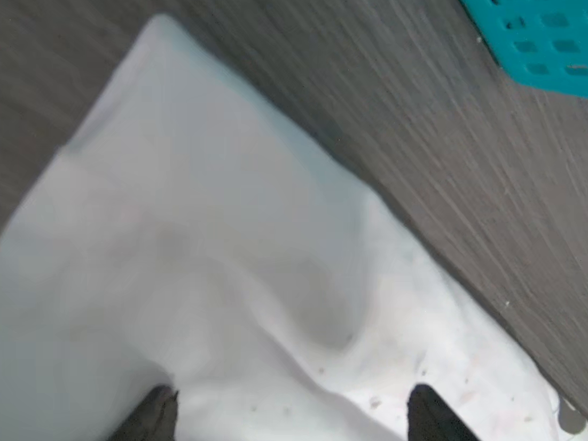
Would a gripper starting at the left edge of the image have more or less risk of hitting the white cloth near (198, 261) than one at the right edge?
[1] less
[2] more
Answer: 2
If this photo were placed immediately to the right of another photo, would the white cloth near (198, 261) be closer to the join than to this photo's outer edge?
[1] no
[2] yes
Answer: 2
